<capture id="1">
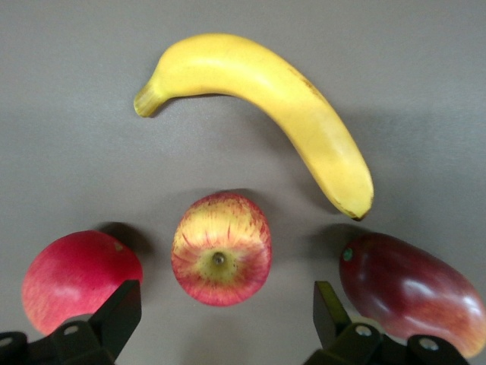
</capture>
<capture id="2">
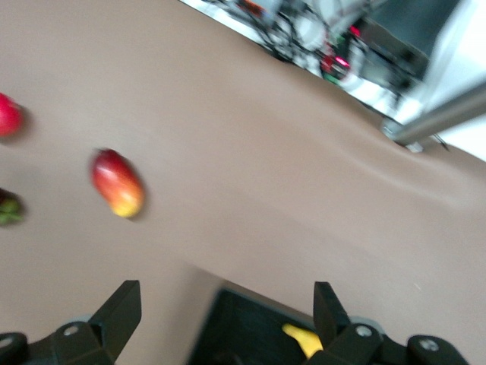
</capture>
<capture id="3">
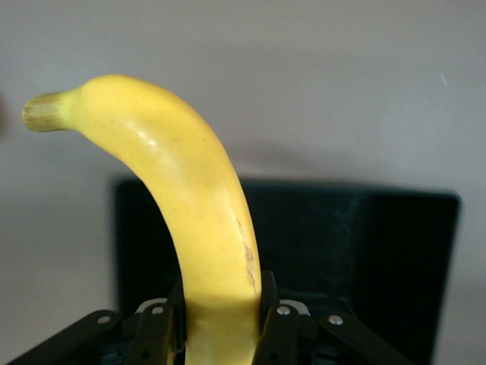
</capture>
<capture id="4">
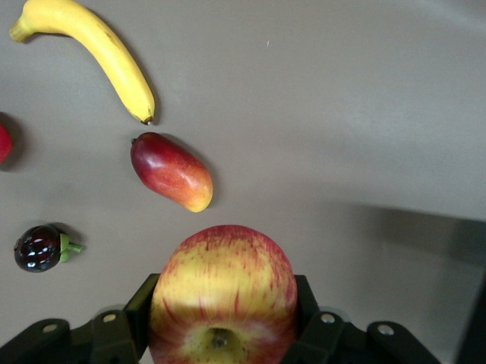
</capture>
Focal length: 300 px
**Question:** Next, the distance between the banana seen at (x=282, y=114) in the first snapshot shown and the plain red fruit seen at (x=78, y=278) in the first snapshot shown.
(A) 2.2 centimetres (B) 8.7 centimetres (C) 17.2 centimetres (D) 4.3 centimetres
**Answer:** (C) 17.2 centimetres

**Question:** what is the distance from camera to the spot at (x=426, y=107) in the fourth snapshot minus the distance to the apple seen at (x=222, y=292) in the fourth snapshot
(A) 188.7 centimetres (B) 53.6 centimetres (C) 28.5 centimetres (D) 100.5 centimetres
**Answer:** (C) 28.5 centimetres

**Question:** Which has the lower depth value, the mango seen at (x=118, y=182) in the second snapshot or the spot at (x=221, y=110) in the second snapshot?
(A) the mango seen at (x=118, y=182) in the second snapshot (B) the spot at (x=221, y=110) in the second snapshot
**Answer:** (A) the mango seen at (x=118, y=182) in the second snapshot

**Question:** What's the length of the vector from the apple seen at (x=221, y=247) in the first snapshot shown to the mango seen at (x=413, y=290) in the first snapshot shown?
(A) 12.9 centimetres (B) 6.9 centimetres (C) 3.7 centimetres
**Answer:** (A) 12.9 centimetres

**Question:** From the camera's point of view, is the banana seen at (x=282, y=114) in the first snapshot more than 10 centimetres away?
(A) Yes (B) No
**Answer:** (A) Yes

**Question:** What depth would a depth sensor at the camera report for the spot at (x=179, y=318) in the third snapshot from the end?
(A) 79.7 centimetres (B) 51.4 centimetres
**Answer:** (B) 51.4 centimetres

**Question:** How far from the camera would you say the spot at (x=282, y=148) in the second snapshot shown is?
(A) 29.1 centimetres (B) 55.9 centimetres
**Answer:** (B) 55.9 centimetres

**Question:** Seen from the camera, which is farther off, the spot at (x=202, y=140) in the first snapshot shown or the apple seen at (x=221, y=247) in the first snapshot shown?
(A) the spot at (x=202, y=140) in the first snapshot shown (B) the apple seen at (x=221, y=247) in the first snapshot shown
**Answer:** (A) the spot at (x=202, y=140) in the first snapshot shown

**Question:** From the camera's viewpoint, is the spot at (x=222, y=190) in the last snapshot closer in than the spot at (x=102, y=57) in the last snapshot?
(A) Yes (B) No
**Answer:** (B) No

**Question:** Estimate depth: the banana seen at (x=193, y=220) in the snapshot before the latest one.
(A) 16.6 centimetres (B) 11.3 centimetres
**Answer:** (B) 11.3 centimetres

